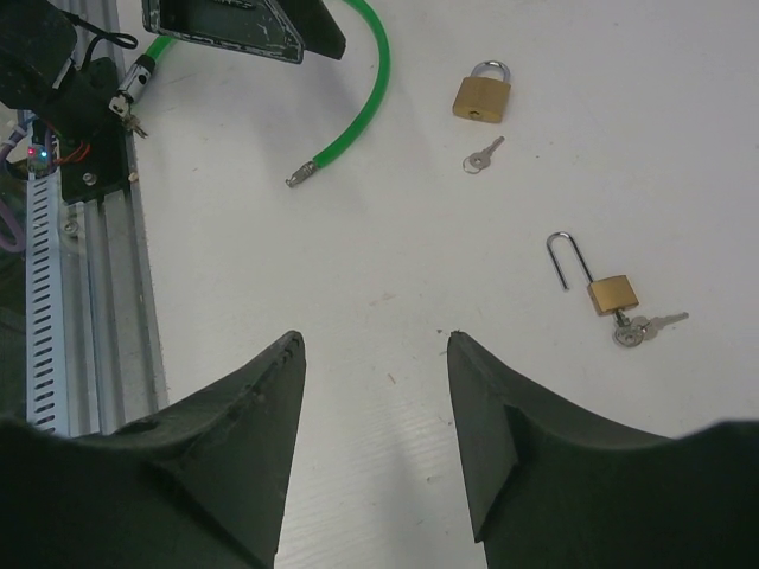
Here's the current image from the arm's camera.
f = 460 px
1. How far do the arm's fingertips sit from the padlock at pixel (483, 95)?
It measures 368 millimetres.
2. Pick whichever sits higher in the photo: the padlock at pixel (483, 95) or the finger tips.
The padlock at pixel (483, 95) is higher in the photo.
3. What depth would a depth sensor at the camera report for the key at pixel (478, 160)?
432 millimetres.
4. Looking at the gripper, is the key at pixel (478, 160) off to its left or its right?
Right, I think.
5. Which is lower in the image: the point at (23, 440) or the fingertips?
The point at (23, 440) is lower in the image.
